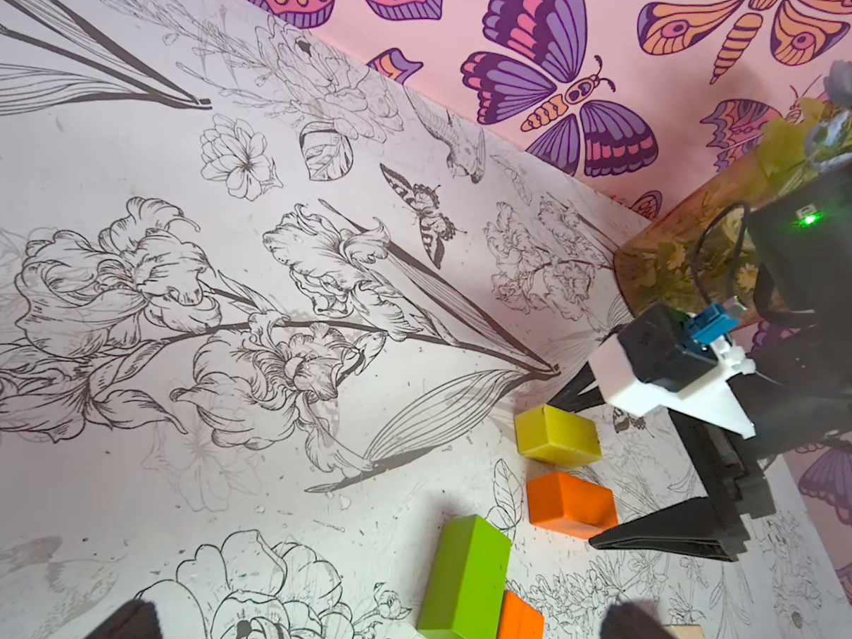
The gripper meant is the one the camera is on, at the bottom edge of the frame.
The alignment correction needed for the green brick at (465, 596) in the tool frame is 0.041 m to the right and 0.123 m down.
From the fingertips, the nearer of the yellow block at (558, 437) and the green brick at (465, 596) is the green brick.
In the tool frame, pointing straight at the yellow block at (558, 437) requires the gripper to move down.
